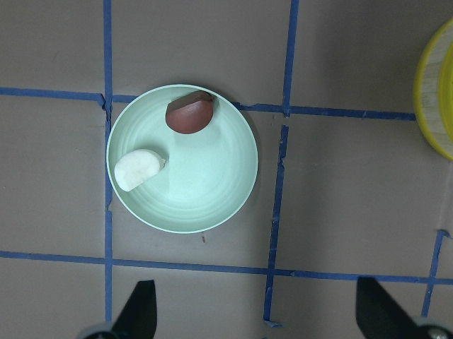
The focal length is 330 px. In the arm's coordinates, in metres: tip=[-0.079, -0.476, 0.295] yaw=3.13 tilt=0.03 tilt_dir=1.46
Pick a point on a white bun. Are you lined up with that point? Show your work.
White bun: at (138, 169)
Where the gripper would land: (239, 183)
Error right in the image ≈ -0.128 m
Error up in the image ≈ 0.025 m
Image right, in the arm's axes = (cos(yaw), sin(yaw)) = (cos(3.13), sin(3.13)) = (-1.000, 0.012)
Image up, in the arm's axes = (-sin(yaw), cos(yaw)) = (-0.012, -1.000)
Move = error right × image right + error up × image up = -0.128 × (-1.000, 0.012) + 0.025 × (-0.012, -1.000) = (0.128, -0.027) m
Target = tip + move = (-0.079, -0.476) + (0.128, -0.027) = (0.049, -0.503) m
Distance to move = √(0.128² + (-0.027)²) = 0.131 m
Lined up (within 0.02 m)? 0.131 ≥ 0.02, so no
